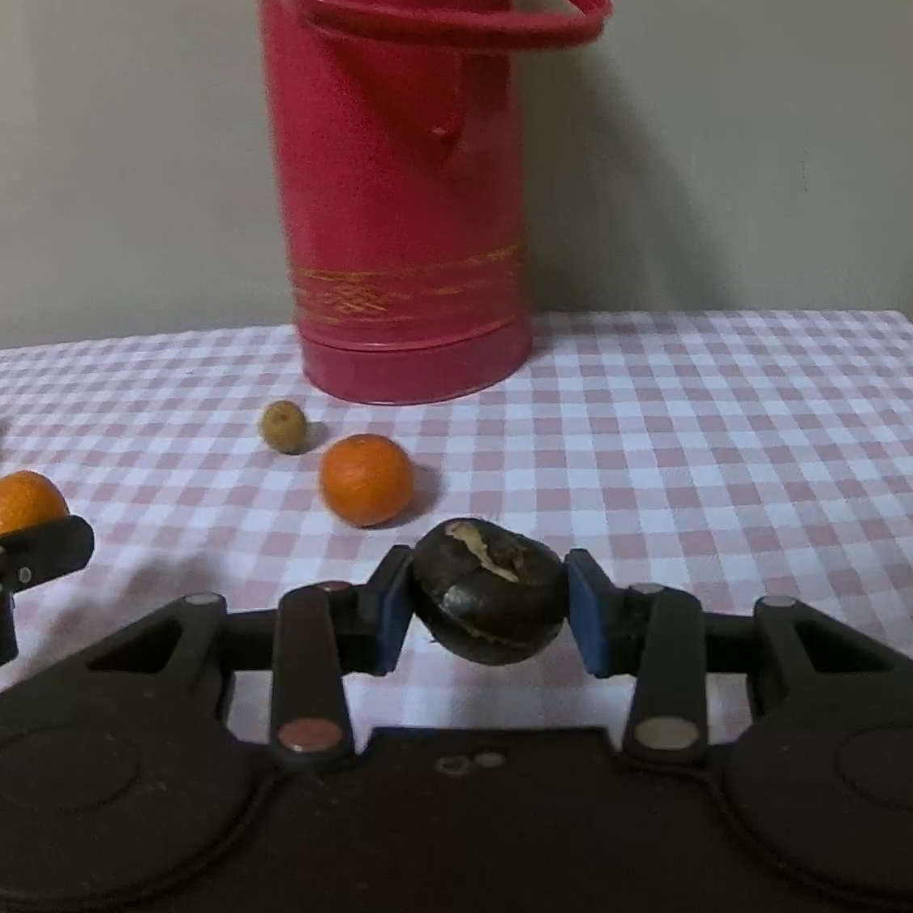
On which side should I place a label so it sits over the brownish fruit located at (x=282, y=426), left or right?
left

Which would a tape measure from the camera show a bigger reading for, the brownish fruit located at (x=282, y=426) or the red flask?
the brownish fruit

If the brownish fruit located at (x=282, y=426) were packed so it is in the same image column as the dark brown fruit located at (x=489, y=587), would that mean pushing it left?
no

With +z pointing forward from the camera, does the brownish fruit located at (x=282, y=426) have the lesser z coordinate compared with the dark brown fruit located at (x=489, y=587)?
no

Working up from the photo's lower edge, would the brownish fruit located at (x=282, y=426) be met sooner than the red flask?
yes

